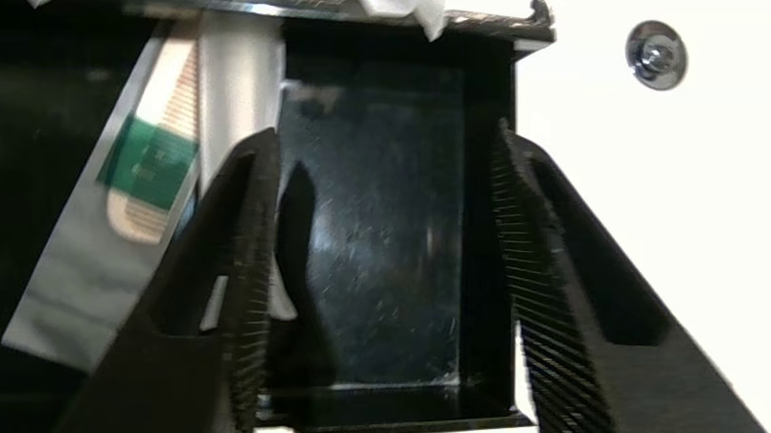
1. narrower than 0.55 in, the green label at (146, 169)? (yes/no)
No
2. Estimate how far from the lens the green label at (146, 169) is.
Approx. 8.9 in
